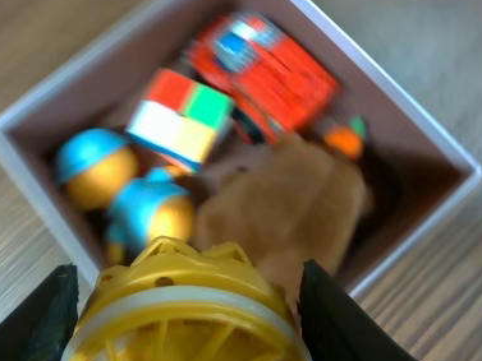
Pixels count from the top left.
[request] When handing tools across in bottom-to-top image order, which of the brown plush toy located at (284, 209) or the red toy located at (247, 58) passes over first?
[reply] the brown plush toy
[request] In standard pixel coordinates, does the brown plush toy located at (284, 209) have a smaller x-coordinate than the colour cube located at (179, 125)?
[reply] no
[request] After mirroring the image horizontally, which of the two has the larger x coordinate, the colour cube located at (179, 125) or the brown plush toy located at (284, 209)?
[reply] the colour cube
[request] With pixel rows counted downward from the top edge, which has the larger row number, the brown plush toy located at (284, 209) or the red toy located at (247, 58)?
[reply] the brown plush toy
